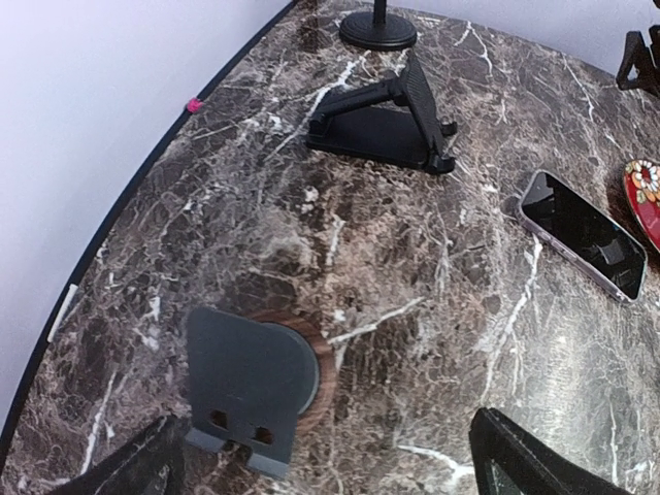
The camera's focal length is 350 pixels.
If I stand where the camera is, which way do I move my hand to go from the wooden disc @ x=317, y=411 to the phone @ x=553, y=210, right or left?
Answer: right
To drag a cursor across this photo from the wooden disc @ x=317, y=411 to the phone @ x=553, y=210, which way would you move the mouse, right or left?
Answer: right
